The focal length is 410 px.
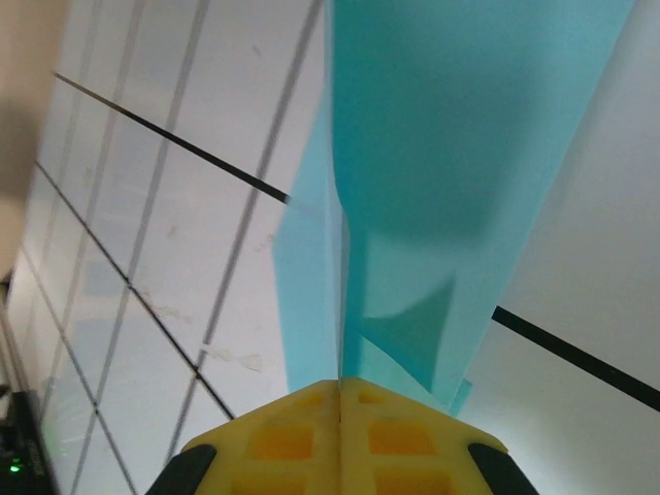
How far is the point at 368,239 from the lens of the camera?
0.450 ft

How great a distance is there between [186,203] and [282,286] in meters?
0.092

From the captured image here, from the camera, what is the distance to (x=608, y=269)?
0.093 meters

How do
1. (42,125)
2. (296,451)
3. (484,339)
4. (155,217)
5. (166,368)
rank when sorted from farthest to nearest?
(42,125), (155,217), (166,368), (484,339), (296,451)

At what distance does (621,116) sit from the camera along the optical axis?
0.093m

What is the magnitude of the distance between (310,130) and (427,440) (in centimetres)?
12.6

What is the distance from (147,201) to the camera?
0.844 ft

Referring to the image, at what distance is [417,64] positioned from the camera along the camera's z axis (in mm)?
129

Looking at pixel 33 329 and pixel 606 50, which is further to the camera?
pixel 33 329

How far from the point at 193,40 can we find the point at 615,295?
9.49 inches

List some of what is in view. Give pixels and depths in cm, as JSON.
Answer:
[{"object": "paper", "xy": [444, 156], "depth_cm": 12.0}]

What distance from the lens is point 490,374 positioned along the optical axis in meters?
0.109

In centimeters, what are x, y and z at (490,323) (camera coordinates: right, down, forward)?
(4.3, 1.9, 11.0)

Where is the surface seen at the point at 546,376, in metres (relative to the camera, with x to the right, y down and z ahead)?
(0.053, 0.031, 0.100)

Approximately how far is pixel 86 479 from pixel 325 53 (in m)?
0.326

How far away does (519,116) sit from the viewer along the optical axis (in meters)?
0.107

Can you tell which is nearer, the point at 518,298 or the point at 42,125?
the point at 518,298

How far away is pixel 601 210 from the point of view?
9.4 cm
